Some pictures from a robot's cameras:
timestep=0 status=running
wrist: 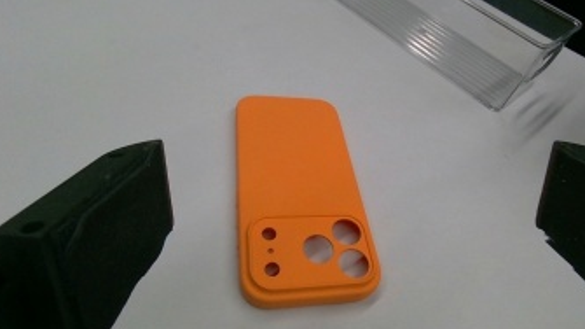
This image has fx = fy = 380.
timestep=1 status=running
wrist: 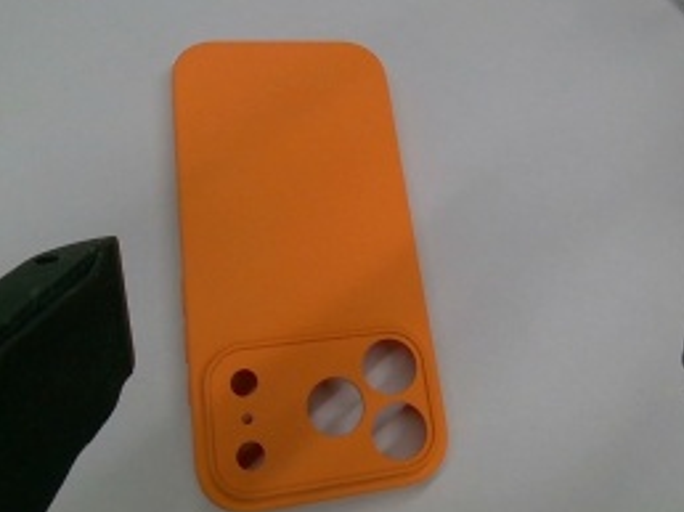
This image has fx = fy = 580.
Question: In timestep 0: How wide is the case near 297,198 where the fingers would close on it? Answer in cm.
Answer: 7.5 cm

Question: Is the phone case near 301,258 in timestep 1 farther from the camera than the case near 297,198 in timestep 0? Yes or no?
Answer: no

